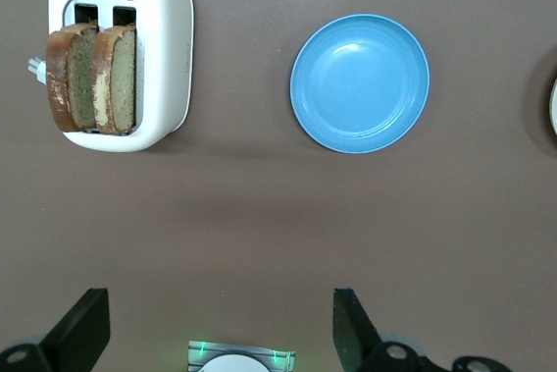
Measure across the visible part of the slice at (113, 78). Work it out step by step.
Real span ≈ 10.4 cm
Edge pixels: (113, 26), (113, 133)
Apparent span = 133 − 26 = 107 px
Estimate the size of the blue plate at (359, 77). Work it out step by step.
Real span ≈ 19.8 cm
Edge pixels: (290, 83), (429, 83)
Apparent span = 429 − 290 = 139 px
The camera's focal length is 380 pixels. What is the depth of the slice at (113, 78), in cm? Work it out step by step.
Depth = focal length × real span / apparent span = 380 × 10.4 / 107 = 36.9 cm
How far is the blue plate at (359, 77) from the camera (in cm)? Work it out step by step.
Depth = focal length × real span / apparent span = 380 × 19.8 / 139 = 54.1 cm
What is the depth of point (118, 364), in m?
0.714
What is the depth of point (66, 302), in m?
0.685
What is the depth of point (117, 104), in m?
0.378
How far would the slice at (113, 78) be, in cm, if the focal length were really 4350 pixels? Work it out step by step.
Depth = focal length × real span / apparent span = 4350 × 10.4 / 107 = 422.8 cm
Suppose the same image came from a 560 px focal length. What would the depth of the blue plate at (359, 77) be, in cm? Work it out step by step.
Depth = focal length × real span / apparent span = 560 × 19.8 / 139 = 79.8 cm
